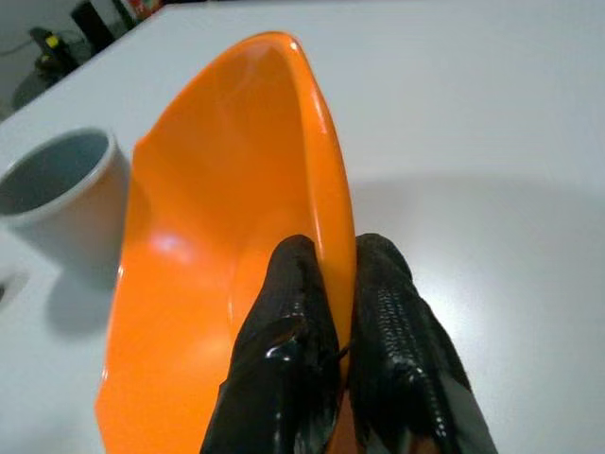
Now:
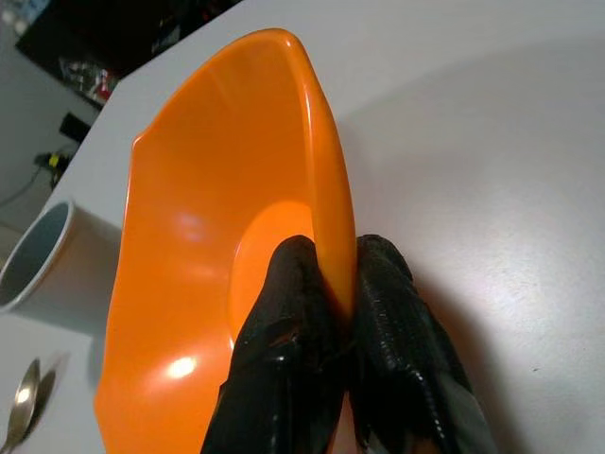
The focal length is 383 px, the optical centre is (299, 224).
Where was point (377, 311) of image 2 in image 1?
on the gripper
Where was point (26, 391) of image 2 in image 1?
out of view
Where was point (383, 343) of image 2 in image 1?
on the gripper
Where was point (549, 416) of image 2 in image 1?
out of view
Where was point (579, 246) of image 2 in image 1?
out of view
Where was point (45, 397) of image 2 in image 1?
out of view
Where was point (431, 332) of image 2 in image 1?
on the gripper
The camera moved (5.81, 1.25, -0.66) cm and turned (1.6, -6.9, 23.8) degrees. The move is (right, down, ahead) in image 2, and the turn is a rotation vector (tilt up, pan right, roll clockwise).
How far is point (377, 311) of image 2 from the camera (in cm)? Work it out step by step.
Same point in image 1: it moves with the camera, so can't triangulate
Estimated depth ~ 6.4 cm
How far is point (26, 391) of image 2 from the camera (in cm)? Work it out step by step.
Same point in image 1: out of view, so can't triangulate
Estimated depth ~ 33.8 cm
